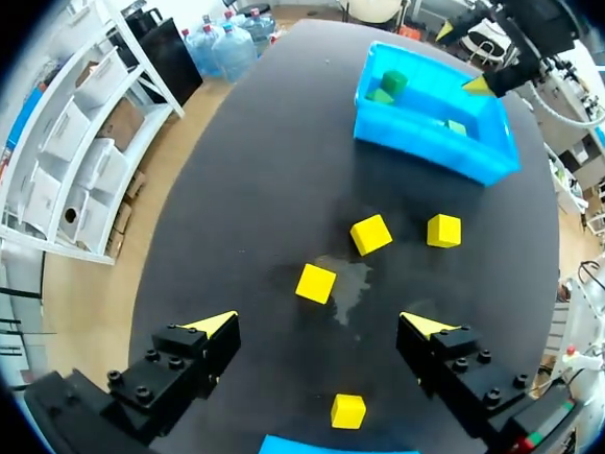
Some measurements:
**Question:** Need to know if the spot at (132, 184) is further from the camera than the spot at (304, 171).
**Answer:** Yes.

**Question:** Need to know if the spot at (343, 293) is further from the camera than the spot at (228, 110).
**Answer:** No.

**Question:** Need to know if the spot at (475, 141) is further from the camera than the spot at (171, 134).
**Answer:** No.

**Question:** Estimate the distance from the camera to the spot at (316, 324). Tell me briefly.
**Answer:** 0.215 meters.

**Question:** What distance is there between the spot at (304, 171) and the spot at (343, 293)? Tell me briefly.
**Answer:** Roughly 0.149 meters.

